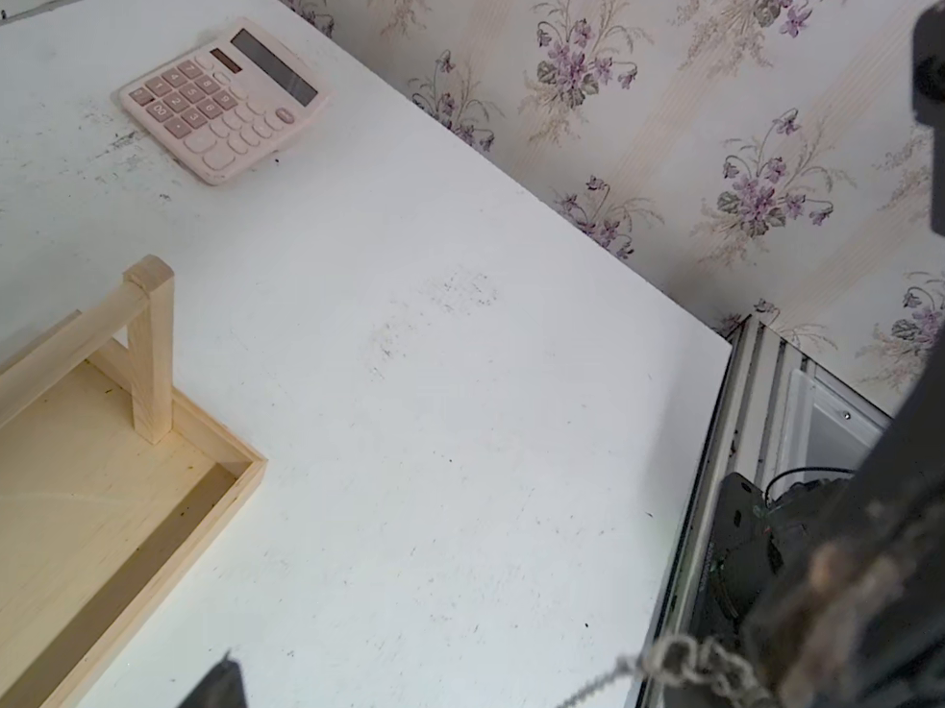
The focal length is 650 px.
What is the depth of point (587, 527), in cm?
50.3
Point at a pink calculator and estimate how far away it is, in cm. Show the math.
Location: (226, 102)
Endpoints: (159, 142), (299, 61)
Apparent size = √((299 - 159)² + (142 - 61)²) = 162 px
Real size ≈ 14.9 cm
Distance = focal length × real size / apparent size = 650 × 14.9 / 162 = 59.8 cm
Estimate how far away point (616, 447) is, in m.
0.559
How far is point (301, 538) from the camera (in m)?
0.417
